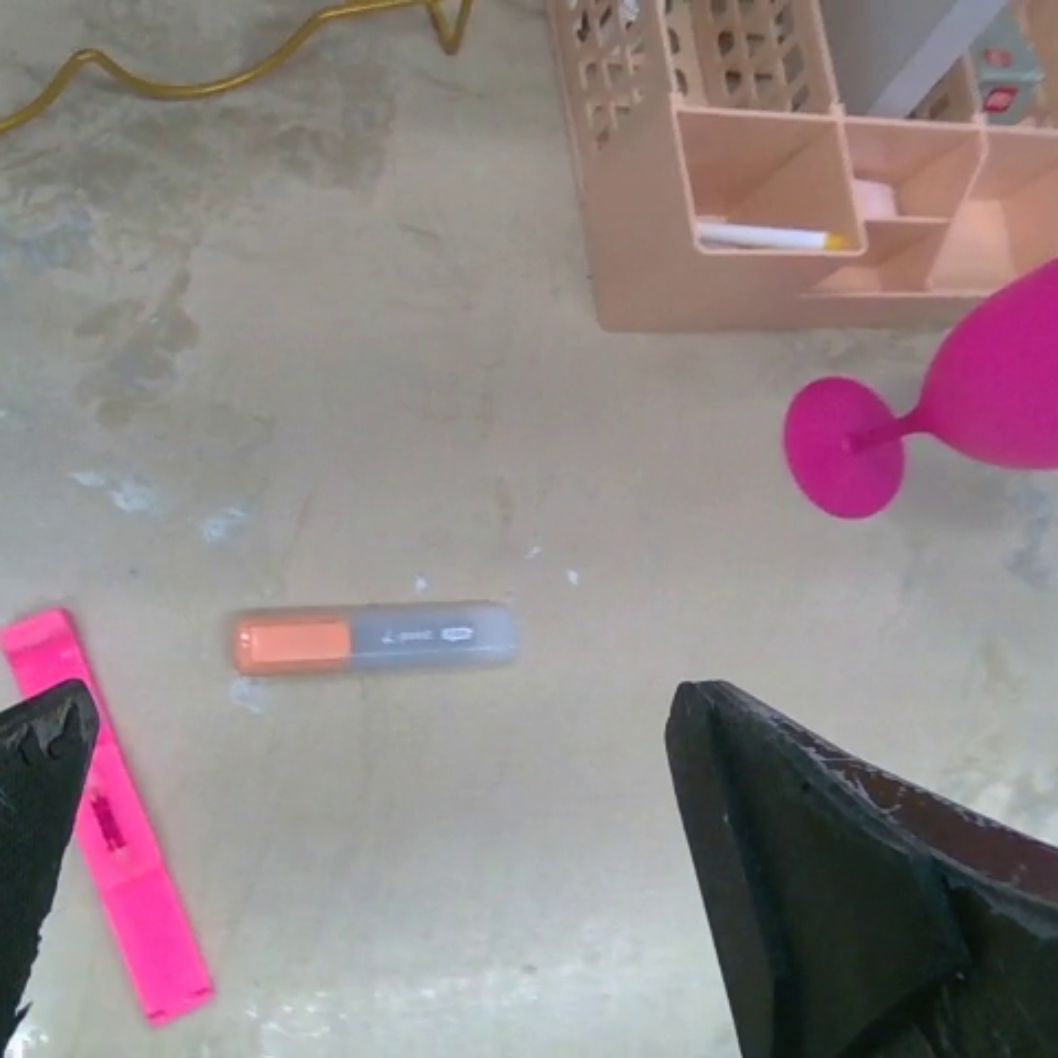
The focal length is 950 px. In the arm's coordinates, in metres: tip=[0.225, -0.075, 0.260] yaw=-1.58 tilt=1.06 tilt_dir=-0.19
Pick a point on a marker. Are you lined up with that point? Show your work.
Marker: at (375, 640)
Where the gripper would land, going straight down: (245, 720)
Error right in the picture ≈ 0.050 m
Error up in the picture ≈ 0.032 m
Picture right, in the arm's axes = (cos(yaw), sin(yaw)) = (cos(-1.58), sin(-1.58)) = (-0.009, -1.000)
Picture up, in the arm's axes = (-sin(yaw), cos(yaw)) = (1.000, -0.009)
Move = error right · picture right + error up · picture up = 0.050 · (-0.009, -1.000) + 0.032 · (1.000, -0.009) = (0.032, -0.050) m
Target = tip + move = (0.225, -0.075) + (0.032, -0.050) = (0.257, -0.125) m
Distance to move = √(0.032² + (-0.050)²) = 0.059 m
Lined up (within 0.02 m)? 0.059 ≥ 0.02, so no
